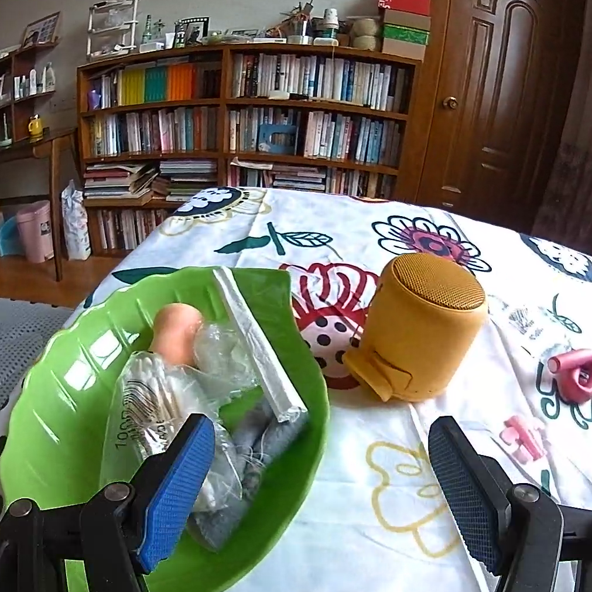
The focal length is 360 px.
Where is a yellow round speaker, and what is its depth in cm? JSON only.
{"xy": [427, 310], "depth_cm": 18.8}
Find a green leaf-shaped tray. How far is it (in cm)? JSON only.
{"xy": [50, 461], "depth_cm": 14.4}
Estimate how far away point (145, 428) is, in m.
0.134
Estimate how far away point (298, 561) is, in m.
0.148
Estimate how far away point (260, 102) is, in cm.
130.6
